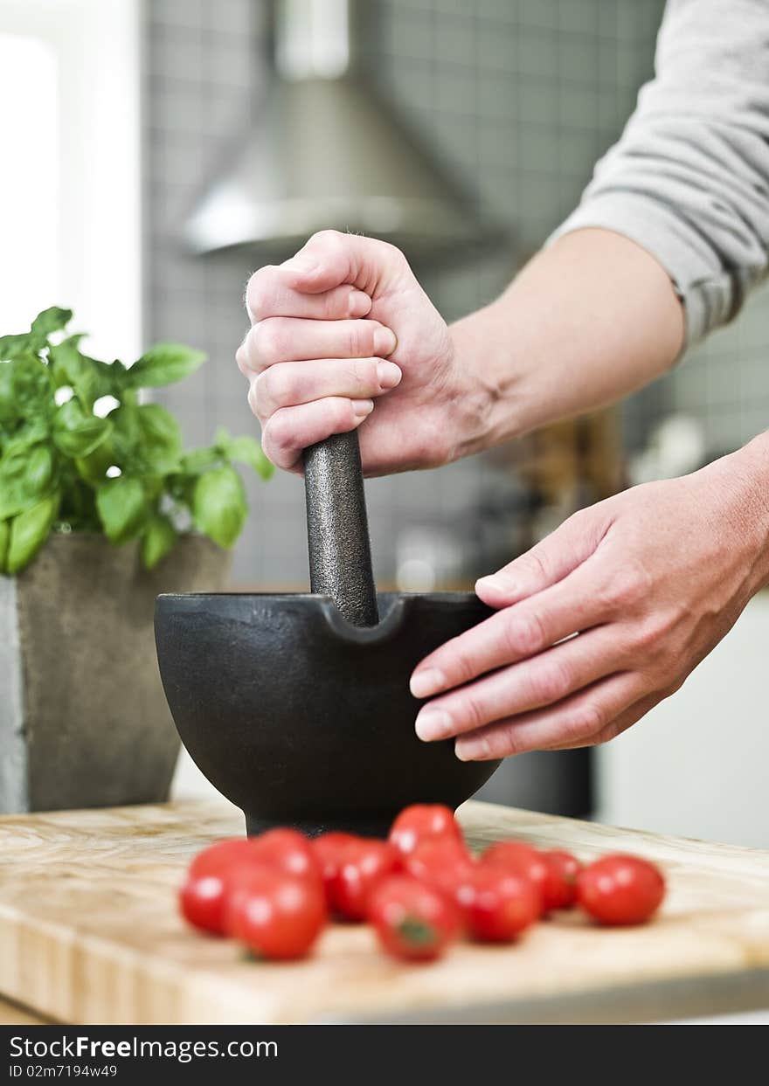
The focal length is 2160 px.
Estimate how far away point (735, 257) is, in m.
1.201
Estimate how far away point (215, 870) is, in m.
0.715
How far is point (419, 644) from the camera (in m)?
0.847
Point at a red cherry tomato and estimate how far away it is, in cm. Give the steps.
Location: (276, 913)
Endpoints: (227, 903), (325, 923)
Apparent size = sqrt((325 - 227)^2 + (923 - 903)^2) = 100 px
Physical size ≈ 3.1 cm
Distance = focal length * physical size / apparent size = 2160 * 3.1 / 100 = 67.0 cm
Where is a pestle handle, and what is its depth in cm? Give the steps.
Location: (339, 528)
Endpoints: (328, 439), (354, 624)
Apparent size = sqrt((354 - 328)^2 + (624 - 439)^2) = 187 px
Physical size ≈ 8.0 cm
Distance = focal length * physical size / apparent size = 2160 * 8.0 / 187 = 92.4 cm
